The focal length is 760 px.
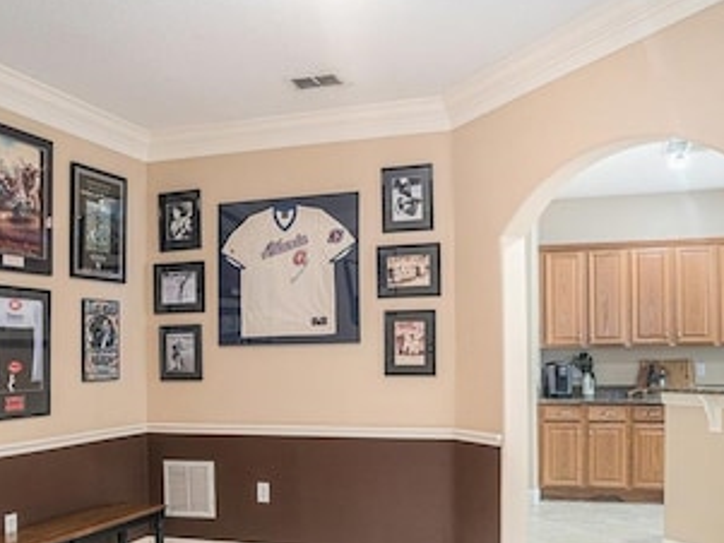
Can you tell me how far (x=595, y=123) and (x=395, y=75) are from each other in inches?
43.4

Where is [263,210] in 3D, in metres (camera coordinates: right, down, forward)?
(-0.59, -0.35, 4.67)

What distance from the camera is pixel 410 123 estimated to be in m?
4.37

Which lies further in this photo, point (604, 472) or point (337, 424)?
point (604, 472)

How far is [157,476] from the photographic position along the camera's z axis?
186 inches

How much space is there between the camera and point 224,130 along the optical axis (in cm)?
476

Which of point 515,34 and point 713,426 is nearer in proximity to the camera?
point 515,34

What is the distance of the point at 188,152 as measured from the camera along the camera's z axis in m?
4.88

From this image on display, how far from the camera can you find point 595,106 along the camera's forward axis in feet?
11.0

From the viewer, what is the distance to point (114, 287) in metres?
4.62

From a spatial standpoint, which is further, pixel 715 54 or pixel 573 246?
pixel 573 246

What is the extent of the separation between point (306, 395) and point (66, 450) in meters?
1.36

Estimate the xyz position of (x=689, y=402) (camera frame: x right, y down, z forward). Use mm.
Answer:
(2016, 809, 4500)

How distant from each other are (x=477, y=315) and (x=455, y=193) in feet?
2.31

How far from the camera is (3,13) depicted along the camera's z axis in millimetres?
3298

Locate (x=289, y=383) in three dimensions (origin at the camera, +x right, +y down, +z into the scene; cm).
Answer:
(-43, 69, 454)

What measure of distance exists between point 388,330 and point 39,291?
1862 mm

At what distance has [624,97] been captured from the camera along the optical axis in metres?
3.19

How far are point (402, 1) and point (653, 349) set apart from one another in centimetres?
506

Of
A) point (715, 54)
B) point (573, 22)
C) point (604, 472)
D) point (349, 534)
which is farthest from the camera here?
point (604, 472)

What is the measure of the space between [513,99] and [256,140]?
5.40ft

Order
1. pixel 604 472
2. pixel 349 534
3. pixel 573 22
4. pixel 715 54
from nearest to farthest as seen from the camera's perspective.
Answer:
pixel 715 54 < pixel 573 22 < pixel 349 534 < pixel 604 472

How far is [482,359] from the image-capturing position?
13.1ft
